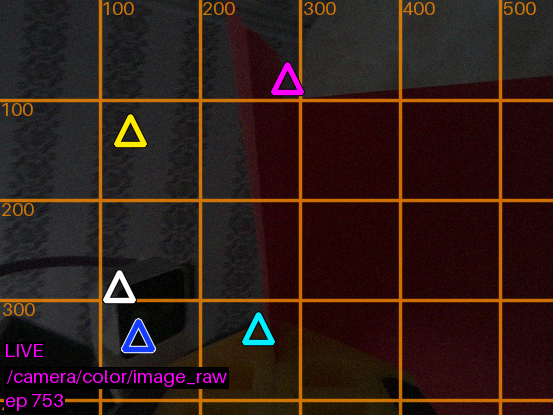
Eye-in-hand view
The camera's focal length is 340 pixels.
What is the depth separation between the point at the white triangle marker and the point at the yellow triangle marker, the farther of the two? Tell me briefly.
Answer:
About 507mm.
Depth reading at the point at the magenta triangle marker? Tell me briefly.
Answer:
685mm, roughly.
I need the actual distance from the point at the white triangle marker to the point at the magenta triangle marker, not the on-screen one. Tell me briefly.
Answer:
Estimated: 619mm.
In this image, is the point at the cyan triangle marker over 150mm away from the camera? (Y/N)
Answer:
N
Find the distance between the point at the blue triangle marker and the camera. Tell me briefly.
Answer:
That's 164mm.
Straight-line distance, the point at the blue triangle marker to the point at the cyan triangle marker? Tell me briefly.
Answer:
Approximately 106mm.
